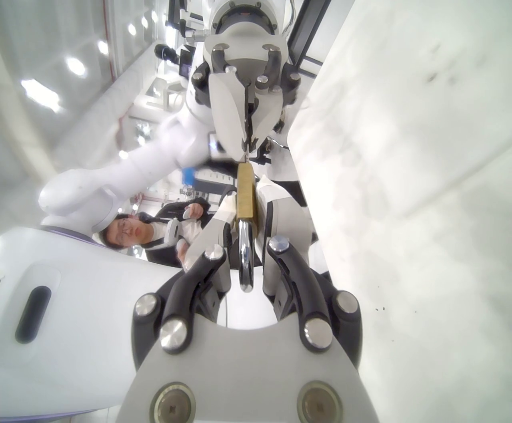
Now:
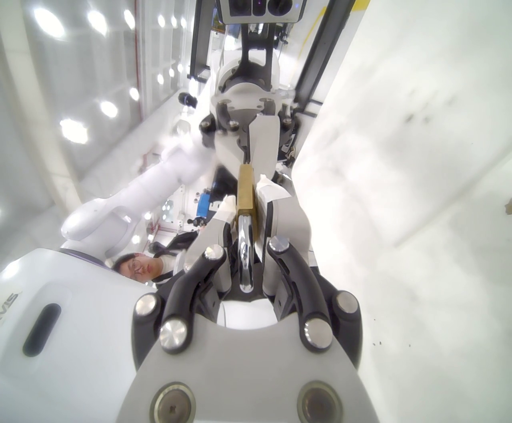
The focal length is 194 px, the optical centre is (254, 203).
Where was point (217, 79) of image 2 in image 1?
[212, 14]
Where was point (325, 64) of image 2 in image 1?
[321, 14]
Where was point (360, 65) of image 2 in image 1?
[372, 13]
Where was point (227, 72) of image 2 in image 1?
[223, 5]
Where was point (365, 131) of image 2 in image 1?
[376, 91]
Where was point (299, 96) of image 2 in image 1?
[292, 51]
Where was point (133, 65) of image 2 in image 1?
[100, 14]
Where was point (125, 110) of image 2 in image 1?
[94, 67]
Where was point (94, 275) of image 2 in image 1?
[83, 253]
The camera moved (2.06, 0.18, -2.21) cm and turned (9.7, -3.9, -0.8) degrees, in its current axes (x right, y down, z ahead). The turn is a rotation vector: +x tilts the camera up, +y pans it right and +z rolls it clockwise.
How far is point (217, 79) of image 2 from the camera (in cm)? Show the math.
In image 1: (212, 14)
Lens distortion: too large to triangulate
Estimated depth ≈ 22.6 cm
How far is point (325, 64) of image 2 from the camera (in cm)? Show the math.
In image 1: (321, 14)
Lens distortion: too large to triangulate
Estimated depth ≈ 108.5 cm
